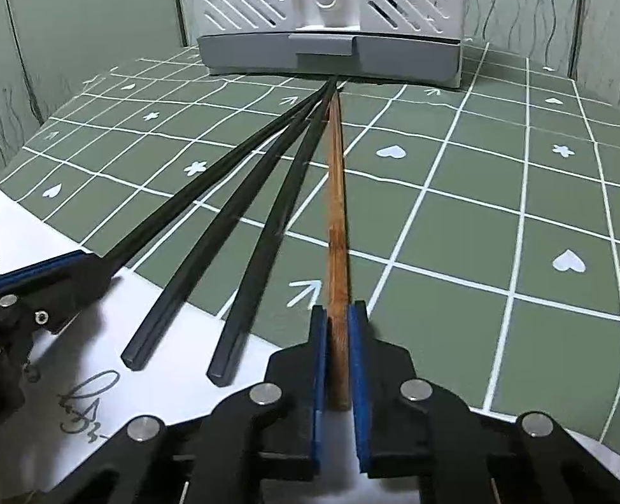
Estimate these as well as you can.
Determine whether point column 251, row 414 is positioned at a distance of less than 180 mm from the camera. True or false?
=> True
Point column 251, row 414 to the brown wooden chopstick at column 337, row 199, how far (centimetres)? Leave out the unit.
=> 11.7
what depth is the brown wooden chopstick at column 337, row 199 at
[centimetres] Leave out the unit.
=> 17.5
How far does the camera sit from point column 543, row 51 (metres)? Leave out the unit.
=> 0.515
